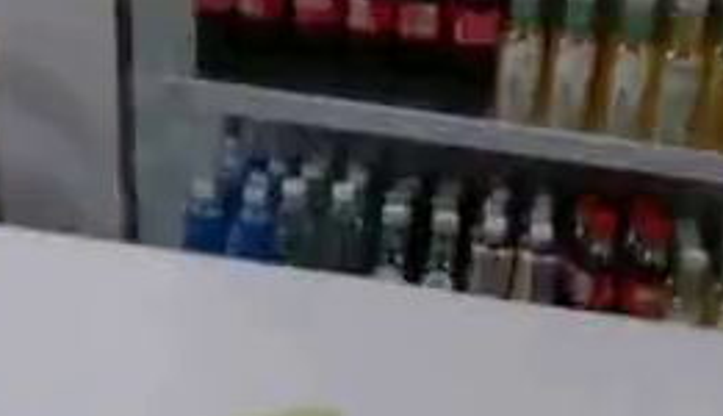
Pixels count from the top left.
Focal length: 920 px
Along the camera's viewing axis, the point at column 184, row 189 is 60.9 in out.
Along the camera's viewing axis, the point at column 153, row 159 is 61.2 in out.
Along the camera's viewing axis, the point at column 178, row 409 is 17.2 in out.
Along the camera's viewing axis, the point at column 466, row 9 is 49.5 in out.
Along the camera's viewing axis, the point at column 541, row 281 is 52.2 in out.
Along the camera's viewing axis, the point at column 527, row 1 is 48.8 in out.
